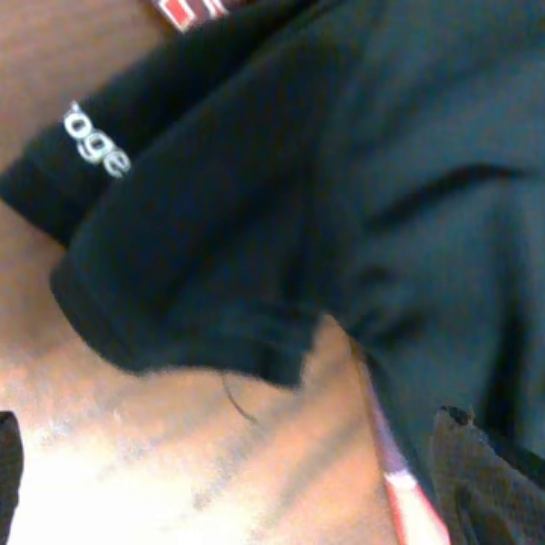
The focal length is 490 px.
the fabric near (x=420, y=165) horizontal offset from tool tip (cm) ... right: 6.5
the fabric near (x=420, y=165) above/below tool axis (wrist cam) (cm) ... up: 3.5
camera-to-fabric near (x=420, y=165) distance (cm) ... 16.3
